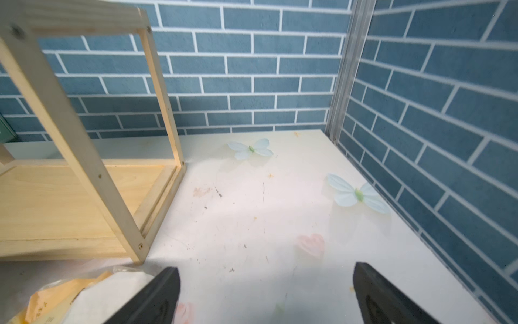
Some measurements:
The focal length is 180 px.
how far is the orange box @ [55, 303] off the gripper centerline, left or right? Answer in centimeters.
I'd say 16.7 cm to the left.
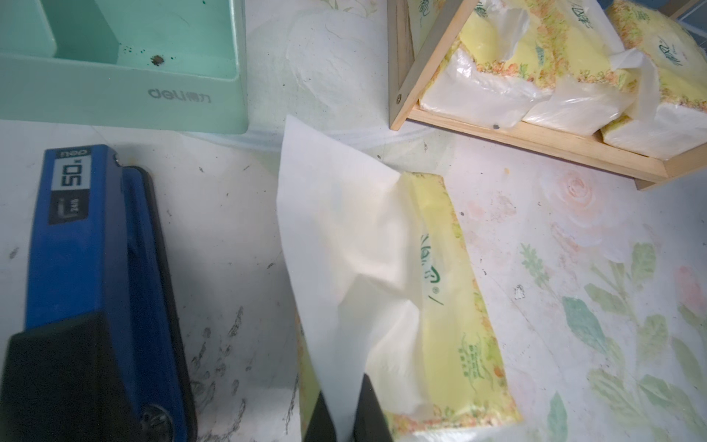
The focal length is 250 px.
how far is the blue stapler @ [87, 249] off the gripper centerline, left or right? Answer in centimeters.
I'd say 10.1 cm to the left.
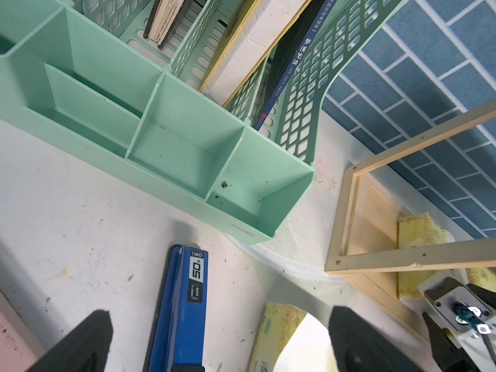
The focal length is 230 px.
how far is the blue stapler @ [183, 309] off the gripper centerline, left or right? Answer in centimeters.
I'd say 2.8 cm to the left.
